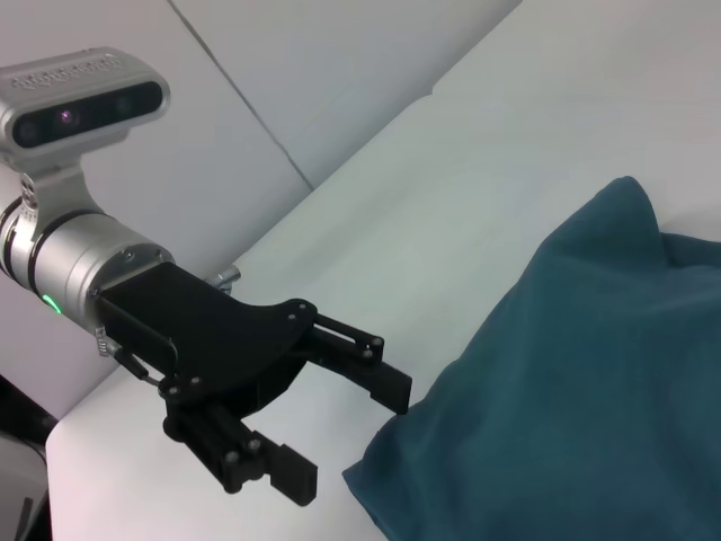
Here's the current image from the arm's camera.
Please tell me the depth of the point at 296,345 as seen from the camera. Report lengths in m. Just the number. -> 0.33
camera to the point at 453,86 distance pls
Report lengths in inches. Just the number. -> 31
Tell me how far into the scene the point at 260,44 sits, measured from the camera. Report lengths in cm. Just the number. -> 73
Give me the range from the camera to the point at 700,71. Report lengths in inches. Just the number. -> 20
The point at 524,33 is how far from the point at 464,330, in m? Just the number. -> 0.45
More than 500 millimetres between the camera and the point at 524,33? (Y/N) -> Y
